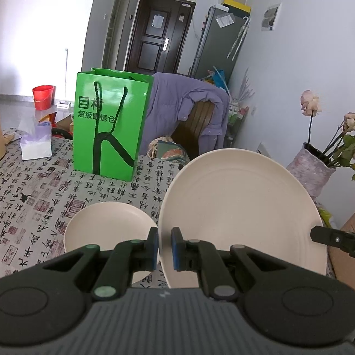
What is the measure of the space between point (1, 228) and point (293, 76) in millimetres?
1851

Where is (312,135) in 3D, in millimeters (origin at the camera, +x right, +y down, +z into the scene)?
(819, -257, 1023)

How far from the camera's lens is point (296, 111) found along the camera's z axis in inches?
47.82

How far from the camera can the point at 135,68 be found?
4.399 meters

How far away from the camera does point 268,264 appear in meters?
0.077

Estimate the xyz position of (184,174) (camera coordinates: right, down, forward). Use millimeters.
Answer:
(6, -3, 194)

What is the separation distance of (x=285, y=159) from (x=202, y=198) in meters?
1.284

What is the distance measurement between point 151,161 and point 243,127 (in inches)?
64.87

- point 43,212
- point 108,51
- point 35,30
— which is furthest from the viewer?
point 108,51

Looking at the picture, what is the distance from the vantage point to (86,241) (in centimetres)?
39.7

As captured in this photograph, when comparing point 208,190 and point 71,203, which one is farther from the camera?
point 71,203

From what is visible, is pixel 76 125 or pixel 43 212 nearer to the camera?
pixel 43 212

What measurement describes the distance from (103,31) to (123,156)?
10.457ft

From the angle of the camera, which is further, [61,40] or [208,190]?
[61,40]

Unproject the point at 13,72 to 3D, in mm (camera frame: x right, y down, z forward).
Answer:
(-2610, -1731, 2156)

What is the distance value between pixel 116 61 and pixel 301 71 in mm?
3715

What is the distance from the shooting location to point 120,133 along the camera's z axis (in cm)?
49.3

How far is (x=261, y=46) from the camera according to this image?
72.71 inches

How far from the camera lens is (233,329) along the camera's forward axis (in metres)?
0.041

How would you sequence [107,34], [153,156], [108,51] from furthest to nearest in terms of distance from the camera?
1. [108,51]
2. [107,34]
3. [153,156]

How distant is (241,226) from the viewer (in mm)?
214

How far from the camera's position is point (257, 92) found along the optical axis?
1.846 meters

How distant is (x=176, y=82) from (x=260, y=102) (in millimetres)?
1062
